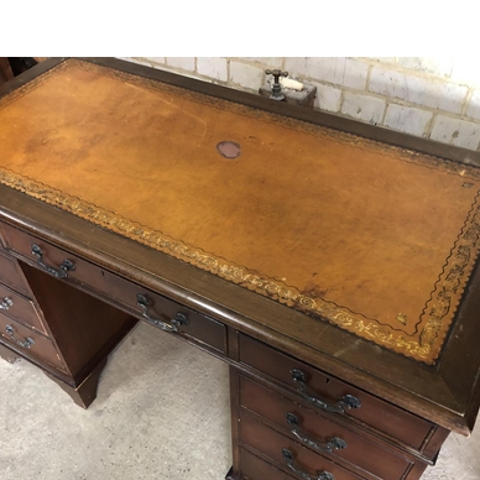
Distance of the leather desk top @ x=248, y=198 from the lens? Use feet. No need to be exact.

Approximately 4 feet.

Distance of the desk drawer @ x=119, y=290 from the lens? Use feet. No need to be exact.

Approximately 4 feet.

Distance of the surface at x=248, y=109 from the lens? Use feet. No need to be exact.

Approximately 5 feet.

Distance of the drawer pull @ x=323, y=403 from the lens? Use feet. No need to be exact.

Approximately 4 feet.

